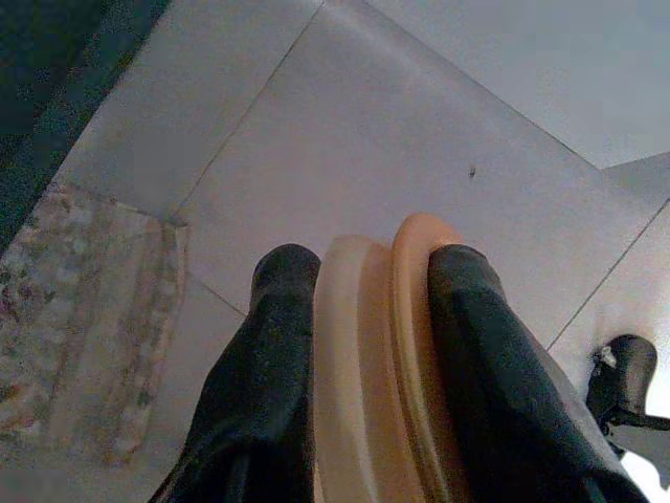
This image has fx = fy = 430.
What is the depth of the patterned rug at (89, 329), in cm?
65.0
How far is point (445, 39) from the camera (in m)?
0.575
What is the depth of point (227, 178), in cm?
63.9
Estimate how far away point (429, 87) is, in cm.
61.0
